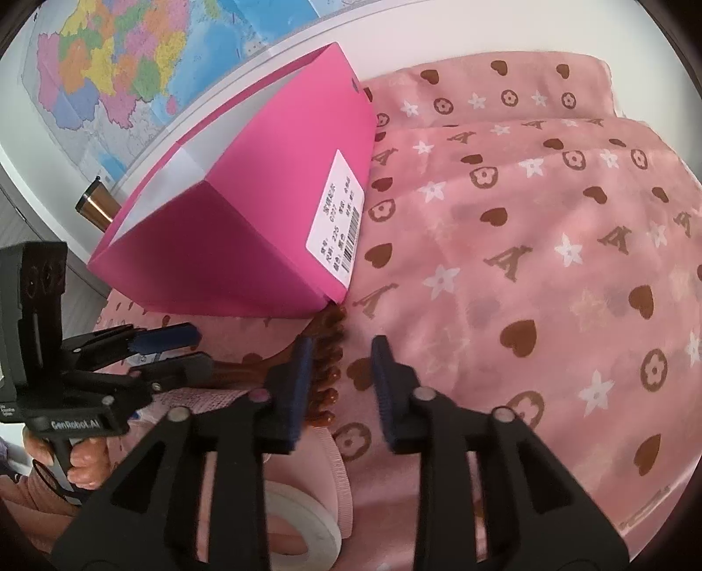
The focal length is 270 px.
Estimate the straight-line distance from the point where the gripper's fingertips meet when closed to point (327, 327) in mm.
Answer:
17

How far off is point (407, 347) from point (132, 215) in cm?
35.8

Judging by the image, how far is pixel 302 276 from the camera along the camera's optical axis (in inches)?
4.91

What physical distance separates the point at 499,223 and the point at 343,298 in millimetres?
103

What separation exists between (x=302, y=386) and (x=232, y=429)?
0.030 meters

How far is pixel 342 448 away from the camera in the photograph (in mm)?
108

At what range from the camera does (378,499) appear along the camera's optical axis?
0.279 ft

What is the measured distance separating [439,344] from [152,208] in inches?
14.86

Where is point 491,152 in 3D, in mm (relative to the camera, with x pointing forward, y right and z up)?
(177, 122, 99)

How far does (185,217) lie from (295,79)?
98 mm

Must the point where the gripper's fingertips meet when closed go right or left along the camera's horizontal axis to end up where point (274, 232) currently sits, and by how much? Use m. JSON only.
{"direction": "left", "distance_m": 0.028}

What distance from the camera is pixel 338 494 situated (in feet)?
0.303

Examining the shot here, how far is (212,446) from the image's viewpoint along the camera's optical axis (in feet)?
0.209

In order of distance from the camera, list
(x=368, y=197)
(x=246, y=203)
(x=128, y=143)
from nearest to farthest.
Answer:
1. (x=246, y=203)
2. (x=368, y=197)
3. (x=128, y=143)

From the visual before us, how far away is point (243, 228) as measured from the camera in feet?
0.318

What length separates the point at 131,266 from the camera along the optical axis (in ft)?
0.520

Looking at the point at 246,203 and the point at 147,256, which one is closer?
the point at 246,203

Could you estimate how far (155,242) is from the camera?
0.119m

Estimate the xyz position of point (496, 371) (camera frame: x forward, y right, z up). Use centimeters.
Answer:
(9.7, 6.7, -4.1)

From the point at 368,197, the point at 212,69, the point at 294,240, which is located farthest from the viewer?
the point at 212,69

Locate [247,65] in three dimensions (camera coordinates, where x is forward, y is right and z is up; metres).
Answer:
(0.255, -0.120, 0.271)

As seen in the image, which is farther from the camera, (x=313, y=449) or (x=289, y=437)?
(x=313, y=449)

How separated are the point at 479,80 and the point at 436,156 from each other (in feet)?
0.392

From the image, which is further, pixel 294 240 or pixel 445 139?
pixel 445 139

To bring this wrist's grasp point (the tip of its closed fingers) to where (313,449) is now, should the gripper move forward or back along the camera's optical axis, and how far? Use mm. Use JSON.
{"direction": "back", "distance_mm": 18}

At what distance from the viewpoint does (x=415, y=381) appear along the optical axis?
87 mm

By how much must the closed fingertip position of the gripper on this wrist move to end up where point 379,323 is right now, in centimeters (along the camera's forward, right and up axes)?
(0.9, 1.9, 1.2)
